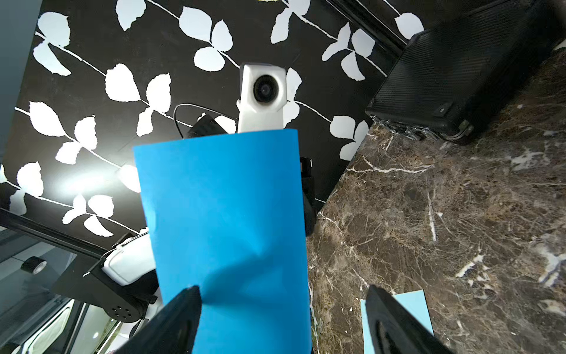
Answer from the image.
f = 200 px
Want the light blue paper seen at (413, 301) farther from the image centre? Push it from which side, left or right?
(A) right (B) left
B

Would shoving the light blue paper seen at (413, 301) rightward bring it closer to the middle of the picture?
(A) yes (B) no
B

